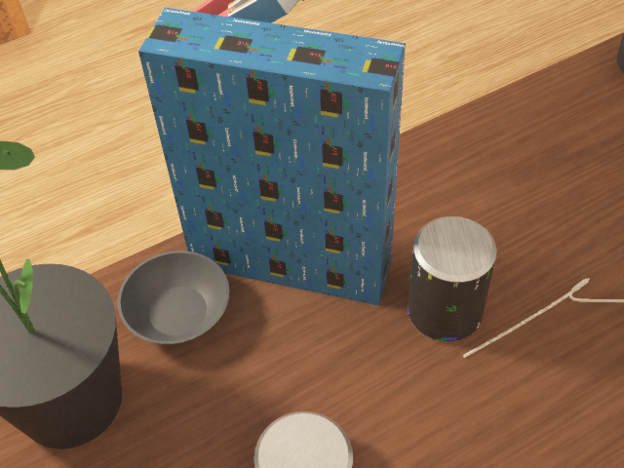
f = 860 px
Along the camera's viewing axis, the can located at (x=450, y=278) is 751 millimetres out.
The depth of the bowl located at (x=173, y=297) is 874 millimetres.
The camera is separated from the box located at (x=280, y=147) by 718 millimetres.
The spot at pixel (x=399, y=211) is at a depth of 939 millimetres.
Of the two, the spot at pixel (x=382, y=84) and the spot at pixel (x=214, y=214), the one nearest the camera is the spot at pixel (x=382, y=84).
